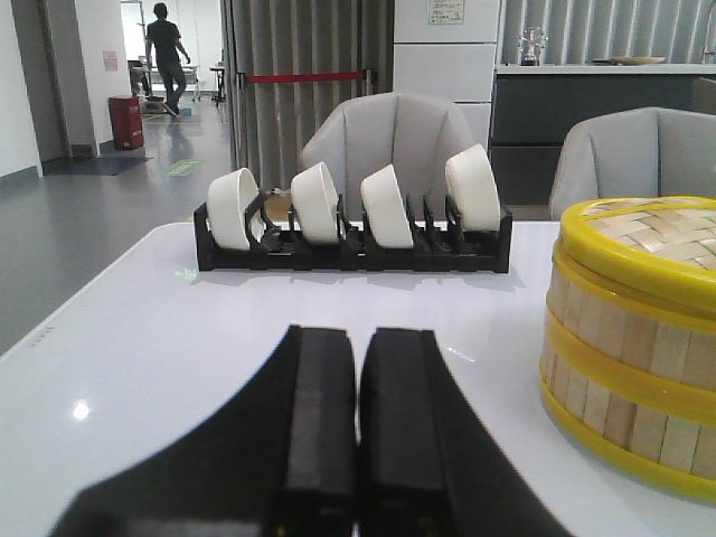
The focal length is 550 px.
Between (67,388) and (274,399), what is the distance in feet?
1.471

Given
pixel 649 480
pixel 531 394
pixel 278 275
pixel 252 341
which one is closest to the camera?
pixel 649 480

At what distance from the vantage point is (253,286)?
666 mm

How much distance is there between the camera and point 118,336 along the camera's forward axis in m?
0.552

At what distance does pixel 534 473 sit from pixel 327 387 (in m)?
0.323

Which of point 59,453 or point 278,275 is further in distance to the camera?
point 278,275

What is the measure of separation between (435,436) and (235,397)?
0.034 m

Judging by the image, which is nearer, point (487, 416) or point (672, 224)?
point (672, 224)

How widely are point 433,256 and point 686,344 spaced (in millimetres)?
392

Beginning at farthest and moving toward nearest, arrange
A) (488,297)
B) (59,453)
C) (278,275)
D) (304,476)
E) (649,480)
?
(278,275)
(488,297)
(59,453)
(649,480)
(304,476)

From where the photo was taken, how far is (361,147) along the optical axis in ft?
5.152

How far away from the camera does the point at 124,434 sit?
0.409 m

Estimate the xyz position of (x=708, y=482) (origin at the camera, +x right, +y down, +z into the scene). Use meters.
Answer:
(0.216, 0.148, 0.340)

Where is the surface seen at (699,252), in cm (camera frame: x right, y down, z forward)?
(20.8, 0.5, 33.8)

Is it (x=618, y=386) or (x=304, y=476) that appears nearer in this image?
(x=304, y=476)

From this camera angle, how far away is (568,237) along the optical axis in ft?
1.294

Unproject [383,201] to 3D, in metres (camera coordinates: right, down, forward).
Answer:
(0.030, -0.052, 0.683)

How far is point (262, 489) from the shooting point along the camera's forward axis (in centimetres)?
7.1

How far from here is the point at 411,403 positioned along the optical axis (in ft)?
0.311

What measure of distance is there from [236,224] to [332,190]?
0.153 m

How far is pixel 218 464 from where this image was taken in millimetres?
73

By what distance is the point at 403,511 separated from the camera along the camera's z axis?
2.94 inches

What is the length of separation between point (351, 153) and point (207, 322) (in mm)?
1057
